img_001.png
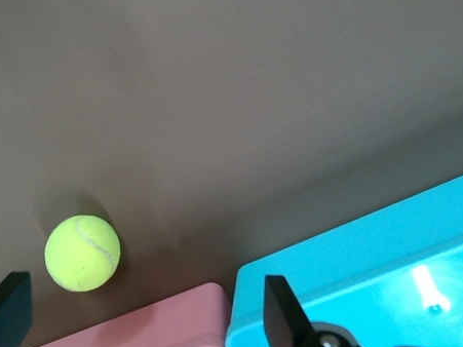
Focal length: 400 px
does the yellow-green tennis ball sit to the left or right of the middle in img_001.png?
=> Left.
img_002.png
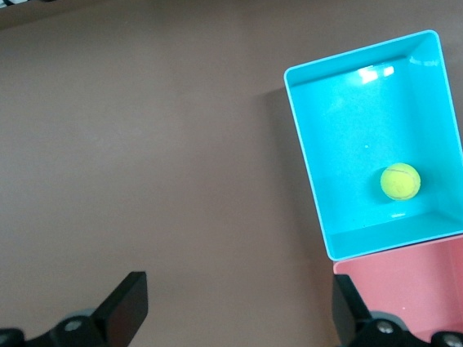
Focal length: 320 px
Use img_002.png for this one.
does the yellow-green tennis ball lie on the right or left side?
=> Right.
